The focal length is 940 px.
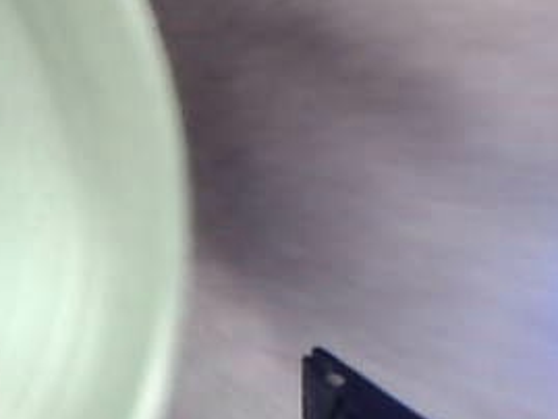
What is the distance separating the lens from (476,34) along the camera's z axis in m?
0.186

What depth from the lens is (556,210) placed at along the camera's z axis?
0.632ft

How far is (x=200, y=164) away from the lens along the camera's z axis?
0.188 meters

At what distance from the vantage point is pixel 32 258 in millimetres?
185

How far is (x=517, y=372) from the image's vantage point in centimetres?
19.7

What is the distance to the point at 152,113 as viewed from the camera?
0.567ft

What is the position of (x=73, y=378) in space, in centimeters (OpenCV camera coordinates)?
(-4.1, 3.4, 18.7)

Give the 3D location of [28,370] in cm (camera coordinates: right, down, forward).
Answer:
(-5.1, 3.3, 18.8)

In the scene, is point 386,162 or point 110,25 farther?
point 386,162

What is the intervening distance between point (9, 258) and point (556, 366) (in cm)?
11.1

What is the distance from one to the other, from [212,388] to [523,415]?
0.204ft

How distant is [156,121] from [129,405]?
0.055 m

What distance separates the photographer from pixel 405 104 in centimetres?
18.8

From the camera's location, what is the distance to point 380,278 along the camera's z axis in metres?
0.194

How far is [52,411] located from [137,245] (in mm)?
40

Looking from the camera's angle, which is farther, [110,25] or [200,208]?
[200,208]

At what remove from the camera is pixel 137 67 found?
17.0 cm

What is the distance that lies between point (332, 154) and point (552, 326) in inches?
2.16

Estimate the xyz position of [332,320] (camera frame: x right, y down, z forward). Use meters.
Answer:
(0.011, 0.023, 0.195)
